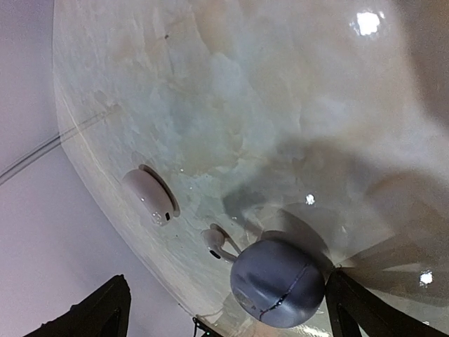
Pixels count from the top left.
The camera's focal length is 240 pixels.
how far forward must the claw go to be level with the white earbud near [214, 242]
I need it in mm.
50mm.
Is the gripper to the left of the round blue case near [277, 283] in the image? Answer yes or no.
Yes.
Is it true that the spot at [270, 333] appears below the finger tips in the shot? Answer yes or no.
Yes.
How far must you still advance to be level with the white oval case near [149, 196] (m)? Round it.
0.07m.
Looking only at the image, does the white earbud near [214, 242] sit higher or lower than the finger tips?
Higher.
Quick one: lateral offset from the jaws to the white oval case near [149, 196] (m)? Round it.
Left: 0.05m.
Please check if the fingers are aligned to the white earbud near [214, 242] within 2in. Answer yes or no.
Yes.
